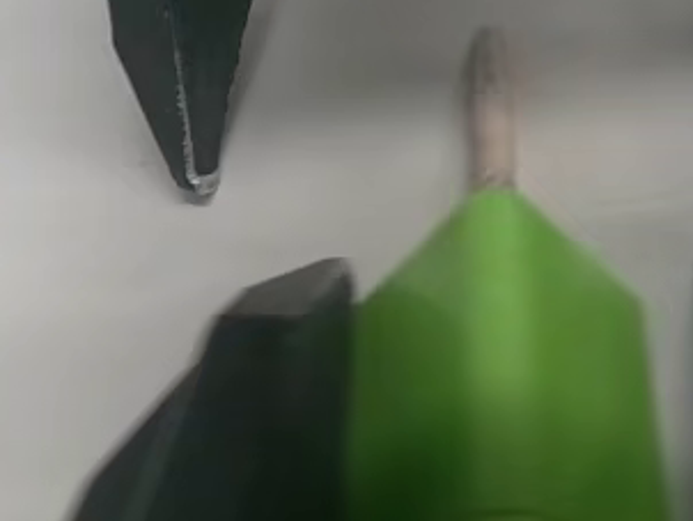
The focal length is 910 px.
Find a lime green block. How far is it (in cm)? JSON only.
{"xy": [503, 434], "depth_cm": 7.0}
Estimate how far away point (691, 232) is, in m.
0.104
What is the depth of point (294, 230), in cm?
10.7
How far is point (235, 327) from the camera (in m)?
0.076
